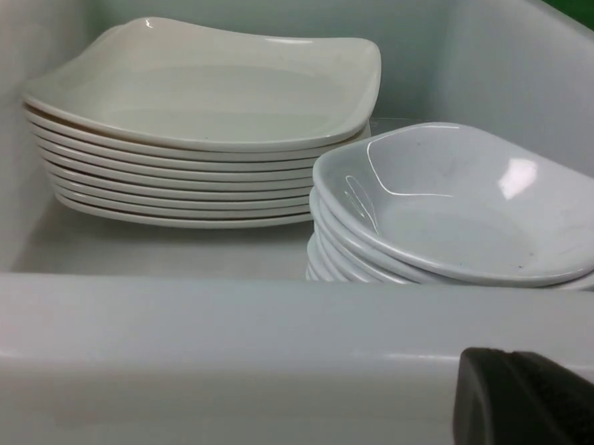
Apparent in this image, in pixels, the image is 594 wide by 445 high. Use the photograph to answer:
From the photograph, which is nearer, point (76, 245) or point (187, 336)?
point (187, 336)

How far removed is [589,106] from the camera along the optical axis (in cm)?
36.5

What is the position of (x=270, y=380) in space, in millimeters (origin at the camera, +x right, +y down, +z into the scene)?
(-6, 34, 130)

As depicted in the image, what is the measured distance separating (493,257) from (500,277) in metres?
0.06

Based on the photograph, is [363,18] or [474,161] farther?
[363,18]

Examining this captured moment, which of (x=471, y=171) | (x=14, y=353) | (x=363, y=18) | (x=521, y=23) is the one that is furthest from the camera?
(x=363, y=18)

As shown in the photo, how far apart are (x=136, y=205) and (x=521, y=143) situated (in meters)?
0.28

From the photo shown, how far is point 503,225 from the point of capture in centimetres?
29.9

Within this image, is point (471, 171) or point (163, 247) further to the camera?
point (163, 247)

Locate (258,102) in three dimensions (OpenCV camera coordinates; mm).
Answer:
(-30, -94, 473)

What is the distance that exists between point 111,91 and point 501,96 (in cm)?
30.5

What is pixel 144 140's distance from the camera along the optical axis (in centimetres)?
36.4

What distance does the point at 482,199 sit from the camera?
312 millimetres

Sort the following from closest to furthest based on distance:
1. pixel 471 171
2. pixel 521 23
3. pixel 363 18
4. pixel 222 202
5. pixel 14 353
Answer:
pixel 14 353 < pixel 471 171 < pixel 222 202 < pixel 521 23 < pixel 363 18

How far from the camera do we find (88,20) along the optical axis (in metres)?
0.55

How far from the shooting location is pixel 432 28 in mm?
586

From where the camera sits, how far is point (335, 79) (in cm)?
50.8

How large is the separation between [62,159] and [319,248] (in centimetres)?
19.8

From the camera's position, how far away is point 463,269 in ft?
0.74

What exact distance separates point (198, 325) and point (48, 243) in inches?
12.07

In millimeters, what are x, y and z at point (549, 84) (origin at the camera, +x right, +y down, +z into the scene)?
(170, -93, 413)

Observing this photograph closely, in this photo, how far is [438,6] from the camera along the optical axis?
0.58 m

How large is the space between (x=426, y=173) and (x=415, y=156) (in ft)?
0.04
